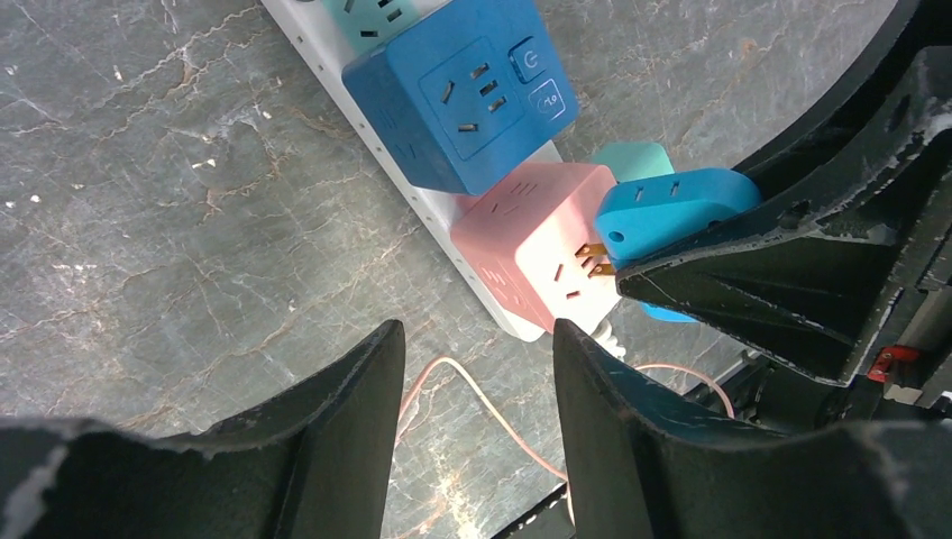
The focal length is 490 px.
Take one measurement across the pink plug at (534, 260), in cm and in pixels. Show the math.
Physical size ≈ 7.5 cm
Opposite edges: (534, 163), (534, 322)
Size in pixels = 322 - 163 = 159 px
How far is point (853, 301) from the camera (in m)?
0.140
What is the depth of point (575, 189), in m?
0.199
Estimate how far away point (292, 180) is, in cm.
22.5
